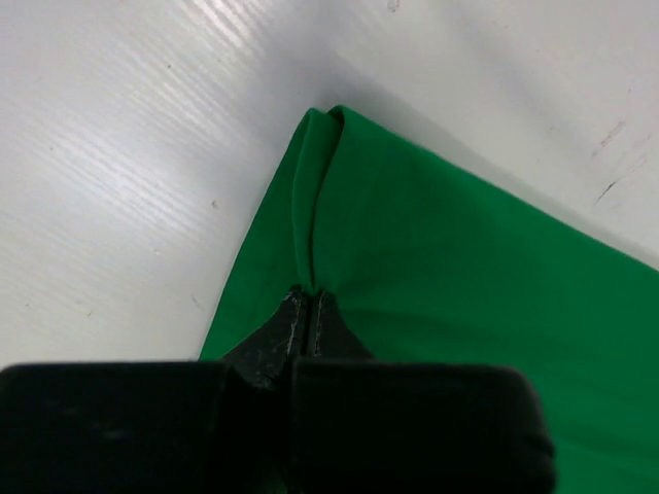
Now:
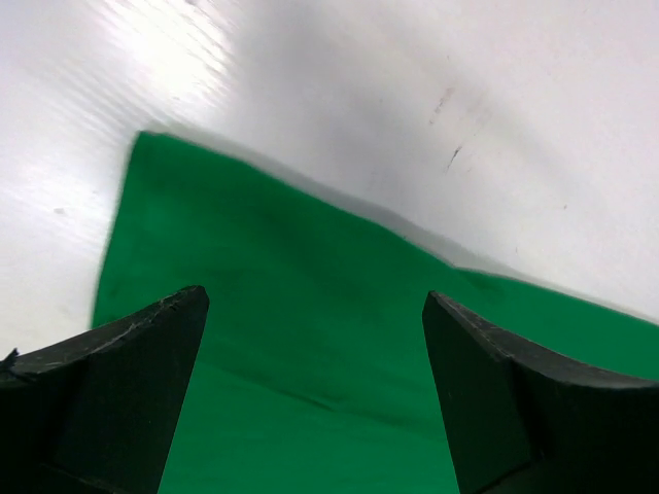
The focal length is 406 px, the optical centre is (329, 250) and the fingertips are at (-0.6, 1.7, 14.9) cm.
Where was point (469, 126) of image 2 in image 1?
[630, 161]
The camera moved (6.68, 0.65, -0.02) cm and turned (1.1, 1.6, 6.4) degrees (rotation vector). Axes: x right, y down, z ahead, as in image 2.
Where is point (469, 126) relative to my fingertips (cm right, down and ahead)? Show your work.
In image 1: (630, 161)
Lens distortion: small
Corrected for the turn = (630, 161) rotated by (-1.1, -1.6, -6.4) degrees = (600, 139)
Parallax in x = 600 − 469 = 131 px
Pixels from centre = 600 − 329 = 271 px
Depth = (focal length × move right − pixels from centre × move ahead) / parallax = (406 × 6.68 − 271 × (-0.02)) / 131 = (2712.08 − (-5.42)) / 131 = 2717.5 / 131 = 20.7 cm
Right of the camera = (x − centre x) × depth / focal length = (469 − 329) × 20.7 / 406 = 7.1 cm
Down from the camera = (y − centre y) × depth / focal length = (126 − 250) × 20.7 / 406 = -6.3 cm
From the fingertips = (right, down, depth) − fingertips = (7.1, -6.3, 20.7) − (-0.6, 1.7, 14.9) = (7.7, -8.0, 5.8) cm
Would the fingertips close on that exact spot? no
